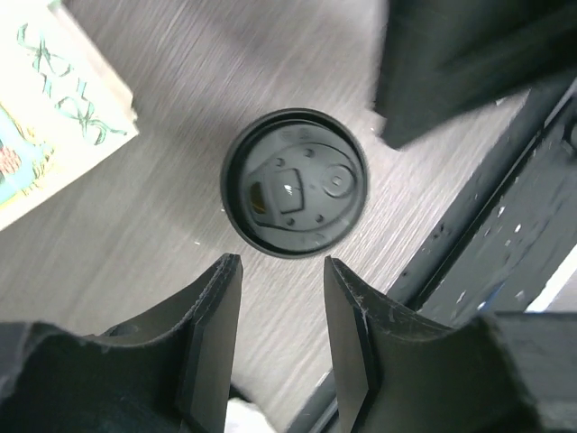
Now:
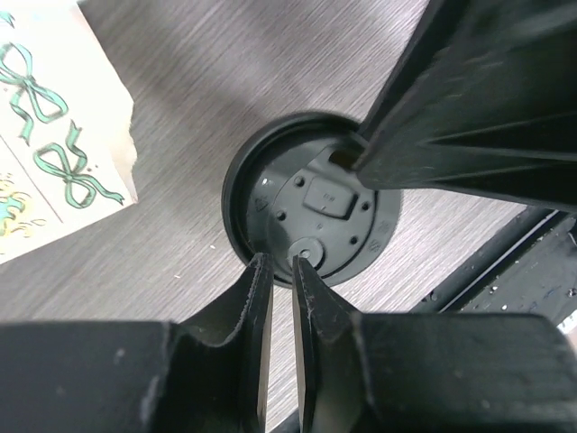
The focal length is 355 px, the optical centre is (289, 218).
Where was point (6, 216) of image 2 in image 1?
[43, 159]
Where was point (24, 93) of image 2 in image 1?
[41, 59]
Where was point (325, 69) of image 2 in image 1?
[285, 34]
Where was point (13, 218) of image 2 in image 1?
[47, 160]
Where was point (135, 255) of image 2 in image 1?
[158, 228]
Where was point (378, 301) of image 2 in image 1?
[388, 240]
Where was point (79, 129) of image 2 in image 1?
[85, 83]
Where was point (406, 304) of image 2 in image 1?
[416, 239]
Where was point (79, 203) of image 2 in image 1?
[95, 141]
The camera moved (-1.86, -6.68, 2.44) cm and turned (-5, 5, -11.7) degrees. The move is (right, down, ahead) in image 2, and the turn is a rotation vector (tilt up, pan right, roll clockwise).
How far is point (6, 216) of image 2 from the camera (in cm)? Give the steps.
In image 1: (43, 159)
Lens distortion: small
With the camera's turn undone = (43, 159) rotated by (5, -5, 11.7) degrees = (9, 65)
Parallax in y = 65 − 216 = -151 px
Pixels from centre = 65 − 218 = -153 px
Depth = (focal length × move down − pixels from centre × move ahead) / parallax = (355 × (-6.68) − (-153) × 2.44) / (-151) = (-2371.4 − (-373.32)) / (-151) = -1998.08 / (-151) = 13.2 cm
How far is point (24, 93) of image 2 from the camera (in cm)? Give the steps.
In image 1: (41, 59)
Lens distortion: small
With the camera's turn undone = (41, 59) rotated by (5, -5, 11.7) degrees = (23, -49)
Parallax in y = -49 − 93 = -142 px
Pixels from centre = -49 − 218 = -267 px
Depth = (focal length × move down − pixels from centre × move ahead) / parallax = (355 × (-6.68) − (-267) × 2.44) / (-142) = (-2371.4 − (-651.48)) / (-142) = -1719.92 / (-142) = 12.1 cm
